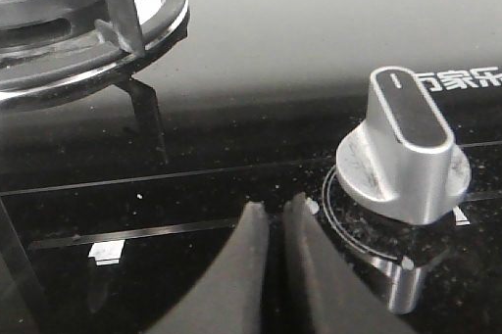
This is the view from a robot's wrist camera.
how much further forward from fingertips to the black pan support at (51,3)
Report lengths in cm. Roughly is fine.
18
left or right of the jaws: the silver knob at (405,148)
right
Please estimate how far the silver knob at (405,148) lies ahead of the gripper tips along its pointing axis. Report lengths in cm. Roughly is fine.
2
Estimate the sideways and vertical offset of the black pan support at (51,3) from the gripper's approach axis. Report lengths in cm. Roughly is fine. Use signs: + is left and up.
+12, +3
